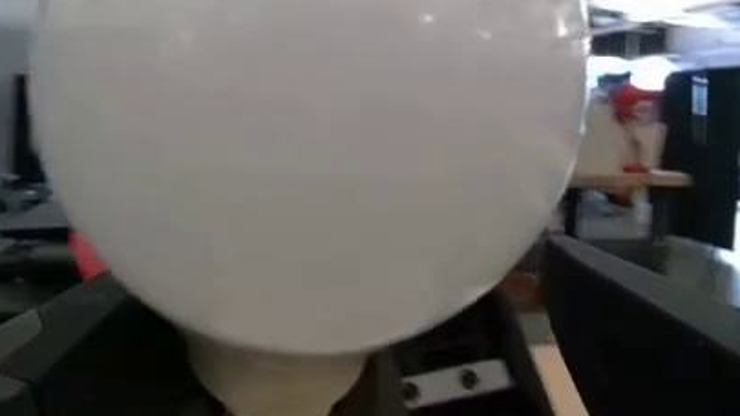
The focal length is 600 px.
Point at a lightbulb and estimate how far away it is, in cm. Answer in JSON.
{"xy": [306, 97], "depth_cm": 6.2}
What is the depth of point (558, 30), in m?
0.067
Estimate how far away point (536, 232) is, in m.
0.070
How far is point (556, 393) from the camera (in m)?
0.909
